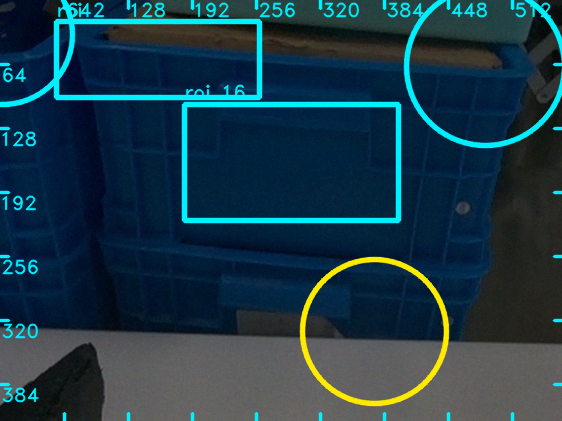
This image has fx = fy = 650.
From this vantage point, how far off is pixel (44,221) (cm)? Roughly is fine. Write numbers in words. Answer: forty-eight centimetres
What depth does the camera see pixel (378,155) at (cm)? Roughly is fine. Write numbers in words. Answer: forty-six centimetres
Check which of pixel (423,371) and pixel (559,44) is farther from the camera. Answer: pixel (559,44)
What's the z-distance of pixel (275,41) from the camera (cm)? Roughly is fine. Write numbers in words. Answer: forty-seven centimetres
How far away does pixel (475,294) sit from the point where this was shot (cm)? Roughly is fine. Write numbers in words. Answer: fifty-one centimetres
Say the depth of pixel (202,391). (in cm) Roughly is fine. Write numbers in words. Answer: forty-five centimetres
